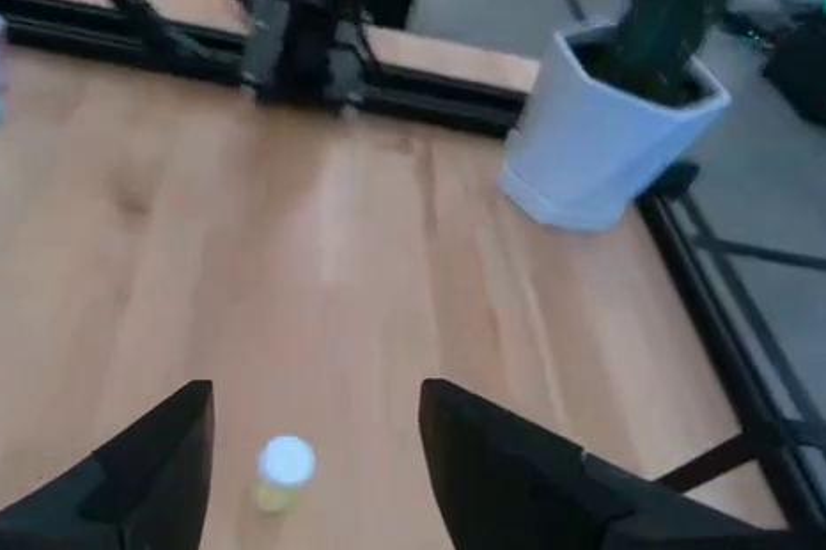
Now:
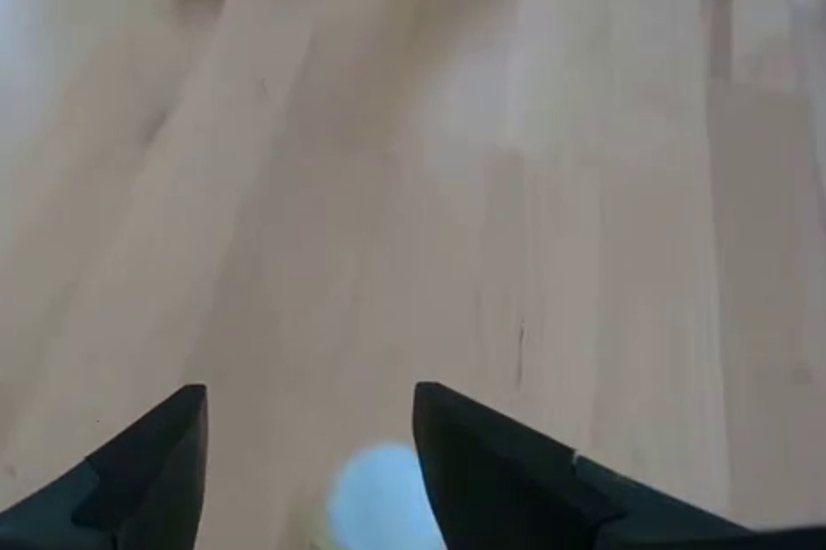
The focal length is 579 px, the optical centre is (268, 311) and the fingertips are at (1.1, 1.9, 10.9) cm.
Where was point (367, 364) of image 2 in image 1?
[272, 406]
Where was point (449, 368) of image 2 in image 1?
[314, 403]
